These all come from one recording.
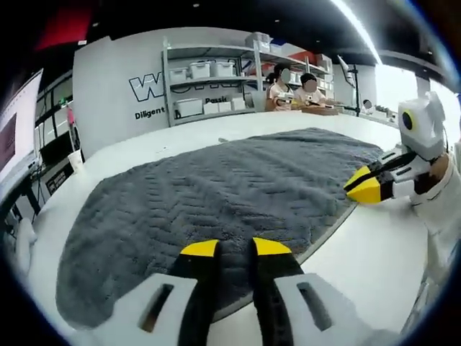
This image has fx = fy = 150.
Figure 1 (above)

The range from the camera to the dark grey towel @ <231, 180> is 214 millimetres.
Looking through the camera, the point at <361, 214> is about 119 millimetres away.
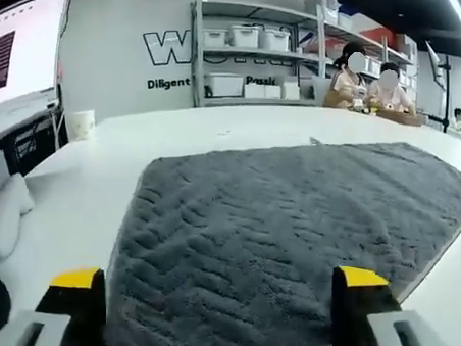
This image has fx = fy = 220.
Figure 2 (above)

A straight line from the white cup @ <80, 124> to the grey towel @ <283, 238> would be 641 millimetres long.
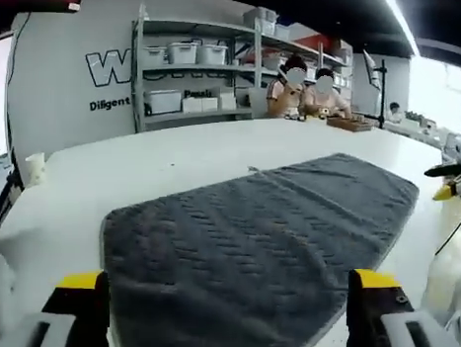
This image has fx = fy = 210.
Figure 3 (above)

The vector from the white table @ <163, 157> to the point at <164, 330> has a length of 527 millimetres.
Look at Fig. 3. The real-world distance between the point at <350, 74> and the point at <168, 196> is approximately 5308 millimetres.
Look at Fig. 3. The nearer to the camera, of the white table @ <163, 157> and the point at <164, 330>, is the point at <164, 330>.
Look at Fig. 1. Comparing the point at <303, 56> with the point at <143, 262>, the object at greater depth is the point at <303, 56>.
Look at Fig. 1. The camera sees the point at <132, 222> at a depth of 143 millimetres.
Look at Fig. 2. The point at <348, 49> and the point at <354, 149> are 1604 millimetres apart.
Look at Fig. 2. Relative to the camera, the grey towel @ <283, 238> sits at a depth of 170 millimetres.
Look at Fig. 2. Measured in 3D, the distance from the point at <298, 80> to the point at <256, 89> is 900 millimetres.
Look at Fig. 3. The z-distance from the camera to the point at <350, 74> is 4021 millimetres.
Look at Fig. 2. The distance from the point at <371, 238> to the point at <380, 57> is 4545 millimetres.
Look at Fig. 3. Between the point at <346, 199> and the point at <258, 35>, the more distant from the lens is the point at <258, 35>.
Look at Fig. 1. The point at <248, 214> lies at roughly 149 millimetres from the camera.
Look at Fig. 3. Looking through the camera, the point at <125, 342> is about 122 millimetres away.
